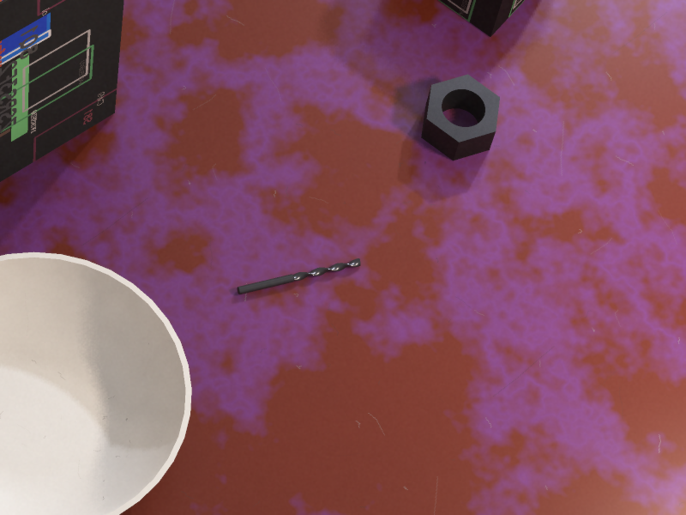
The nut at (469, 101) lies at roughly 137cm from the camera.
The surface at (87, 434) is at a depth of 126cm.
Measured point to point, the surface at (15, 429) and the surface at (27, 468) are 2cm apart.
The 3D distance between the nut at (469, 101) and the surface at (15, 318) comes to 28cm.
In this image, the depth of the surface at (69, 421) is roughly 126cm.
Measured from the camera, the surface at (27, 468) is 125cm away.
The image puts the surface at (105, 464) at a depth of 125cm.
